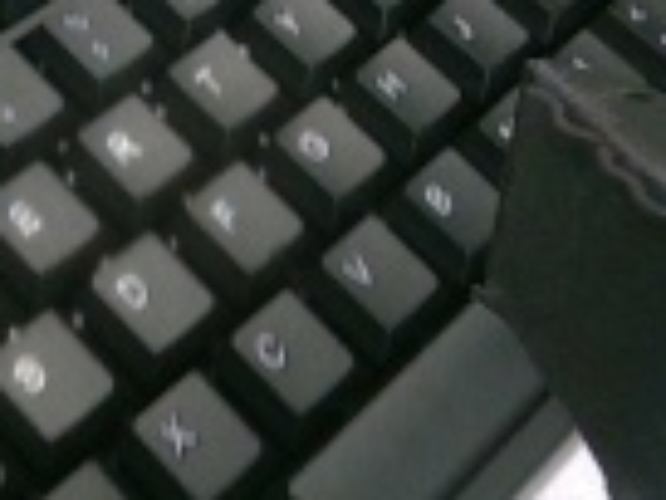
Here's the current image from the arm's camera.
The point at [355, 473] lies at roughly 14.6 cm from the camera.
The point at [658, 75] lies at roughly 19.6 cm from the camera.
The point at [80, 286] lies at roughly 14.9 cm from the camera.
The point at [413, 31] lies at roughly 18.4 cm from the camera.
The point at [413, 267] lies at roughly 16.2 cm from the camera.
